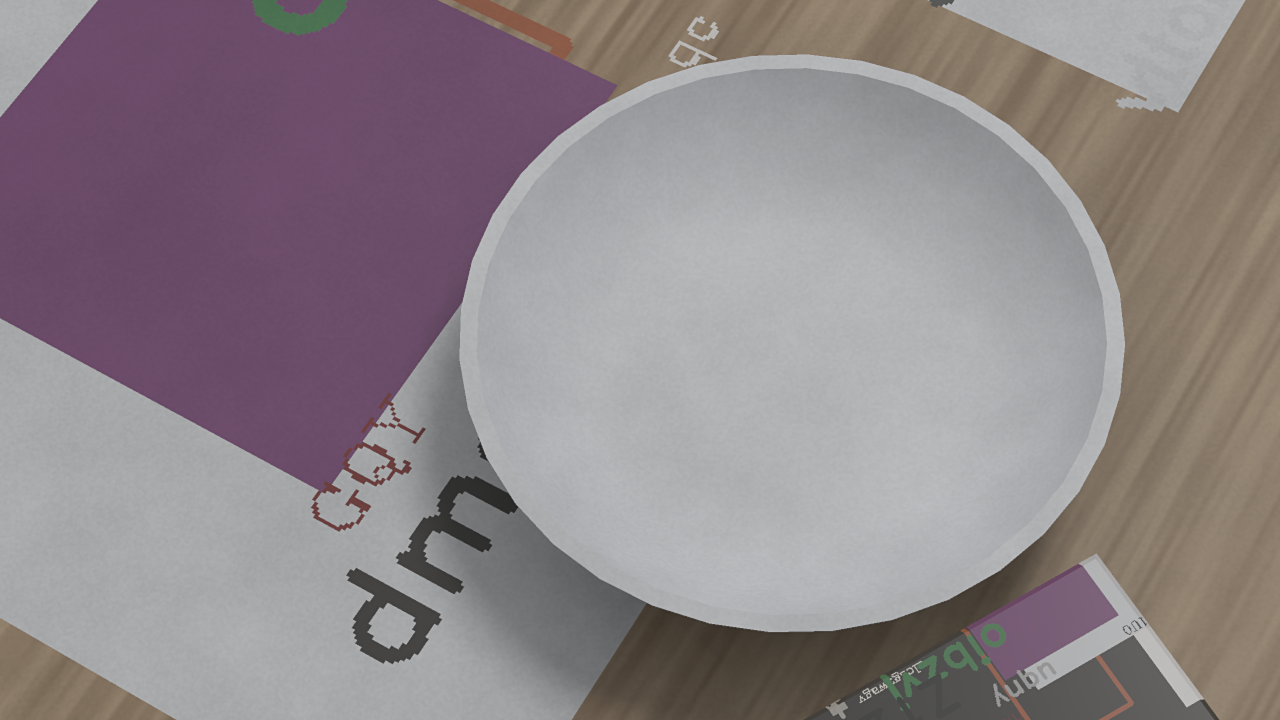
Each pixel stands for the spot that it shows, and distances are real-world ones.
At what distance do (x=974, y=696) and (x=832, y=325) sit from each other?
0.560ft

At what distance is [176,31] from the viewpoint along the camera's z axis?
52.9 centimetres

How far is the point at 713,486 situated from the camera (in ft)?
1.553

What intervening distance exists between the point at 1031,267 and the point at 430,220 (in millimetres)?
110

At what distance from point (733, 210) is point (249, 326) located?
0.090 m

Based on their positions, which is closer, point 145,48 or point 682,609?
point 682,609

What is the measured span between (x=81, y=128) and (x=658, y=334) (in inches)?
4.71

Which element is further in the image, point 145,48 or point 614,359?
point 145,48

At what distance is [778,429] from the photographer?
1.569ft

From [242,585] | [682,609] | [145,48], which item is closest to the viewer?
[682,609]

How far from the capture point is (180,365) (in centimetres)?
49.3

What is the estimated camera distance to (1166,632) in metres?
0.461

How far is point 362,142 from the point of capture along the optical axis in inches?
20.29

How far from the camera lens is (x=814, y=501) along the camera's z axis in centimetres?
47.1

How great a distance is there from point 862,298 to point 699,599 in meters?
0.073

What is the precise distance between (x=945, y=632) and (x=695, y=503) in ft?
0.157

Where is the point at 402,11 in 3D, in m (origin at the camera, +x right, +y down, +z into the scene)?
(-0.046, -0.067, 0.530)

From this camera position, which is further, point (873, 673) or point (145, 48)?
point (145, 48)

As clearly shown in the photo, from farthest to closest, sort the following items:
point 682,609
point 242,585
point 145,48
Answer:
point 145,48
point 242,585
point 682,609

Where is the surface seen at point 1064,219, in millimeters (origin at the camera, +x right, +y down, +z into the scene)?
(74, -24, 478)

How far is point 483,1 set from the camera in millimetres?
530

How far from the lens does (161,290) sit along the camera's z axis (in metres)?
0.501

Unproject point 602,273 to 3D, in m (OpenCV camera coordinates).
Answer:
(-0.007, -0.015, 0.491)
